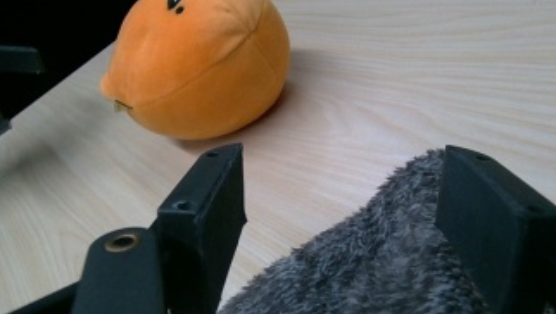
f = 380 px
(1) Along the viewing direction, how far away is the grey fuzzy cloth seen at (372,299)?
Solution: About 11.5 centimeters.
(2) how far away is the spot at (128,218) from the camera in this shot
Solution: About 27.8 centimeters.
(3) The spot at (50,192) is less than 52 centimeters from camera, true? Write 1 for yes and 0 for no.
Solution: 1
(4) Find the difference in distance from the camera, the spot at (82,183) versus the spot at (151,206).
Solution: About 6.6 centimeters.
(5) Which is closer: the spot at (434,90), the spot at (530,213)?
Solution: The spot at (530,213).
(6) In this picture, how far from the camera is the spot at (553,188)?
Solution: About 15.7 centimeters.
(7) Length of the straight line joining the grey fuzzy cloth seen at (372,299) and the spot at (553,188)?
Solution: About 10.6 centimeters.
